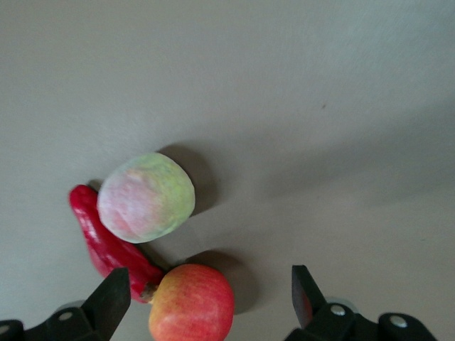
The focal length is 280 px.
### Explaining to a person looking back at the camera: is the red chili pepper at (111, 252) on their right or left relative to the apple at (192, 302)?
right

### If the red chili pepper at (111, 252) and the apple were packed in a box in reverse order from how the photo shows them, which side would the apple be on, right or left?
left

